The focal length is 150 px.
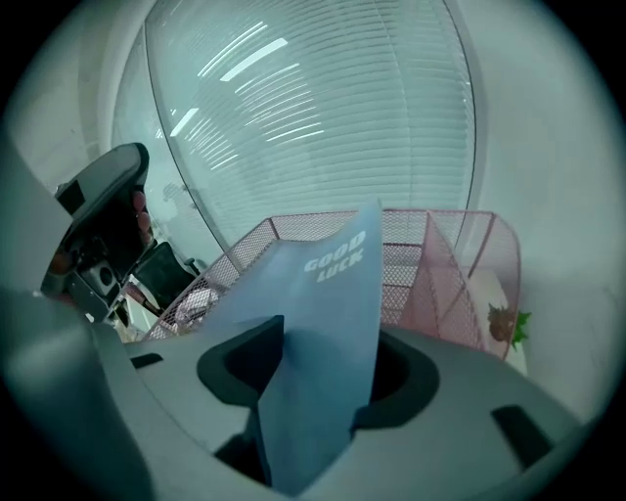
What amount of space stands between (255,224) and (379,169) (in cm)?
49.4

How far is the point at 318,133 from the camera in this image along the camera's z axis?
317 millimetres

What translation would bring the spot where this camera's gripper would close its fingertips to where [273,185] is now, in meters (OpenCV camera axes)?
(-0.122, -0.261, 0.347)

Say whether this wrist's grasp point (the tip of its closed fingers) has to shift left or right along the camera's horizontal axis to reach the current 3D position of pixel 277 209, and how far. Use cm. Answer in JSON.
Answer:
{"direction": "left", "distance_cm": 12.0}

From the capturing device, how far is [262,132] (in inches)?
13.82

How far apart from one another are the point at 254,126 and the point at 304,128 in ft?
0.521

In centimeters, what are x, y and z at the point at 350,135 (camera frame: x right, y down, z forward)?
(9.0, -27.1, 29.8)

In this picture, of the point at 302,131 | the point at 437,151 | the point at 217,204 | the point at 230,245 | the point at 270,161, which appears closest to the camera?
the point at 437,151

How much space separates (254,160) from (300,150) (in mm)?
164

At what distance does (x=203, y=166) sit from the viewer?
48.3 cm

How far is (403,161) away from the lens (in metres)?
0.292

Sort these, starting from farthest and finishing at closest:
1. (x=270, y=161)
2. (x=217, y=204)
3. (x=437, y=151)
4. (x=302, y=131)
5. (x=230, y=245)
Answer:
(x=230, y=245), (x=217, y=204), (x=270, y=161), (x=302, y=131), (x=437, y=151)

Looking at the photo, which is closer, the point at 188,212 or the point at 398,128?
the point at 398,128

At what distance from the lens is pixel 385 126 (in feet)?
0.846

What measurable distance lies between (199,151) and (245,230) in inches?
15.57

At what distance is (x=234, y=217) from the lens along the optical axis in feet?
2.002

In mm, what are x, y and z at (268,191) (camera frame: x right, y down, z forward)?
(-151, -196, 473)

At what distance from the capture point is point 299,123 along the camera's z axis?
0.313 m

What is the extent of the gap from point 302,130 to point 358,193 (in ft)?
0.734

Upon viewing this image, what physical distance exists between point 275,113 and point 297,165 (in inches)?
6.25

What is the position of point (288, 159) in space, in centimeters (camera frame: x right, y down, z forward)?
(-7.2, -25.7, 38.6)

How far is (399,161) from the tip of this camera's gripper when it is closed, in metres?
0.388

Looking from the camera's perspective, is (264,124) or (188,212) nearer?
(264,124)

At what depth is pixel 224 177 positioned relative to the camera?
49.0 centimetres

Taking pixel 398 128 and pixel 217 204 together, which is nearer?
pixel 398 128

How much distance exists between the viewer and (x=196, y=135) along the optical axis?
398mm
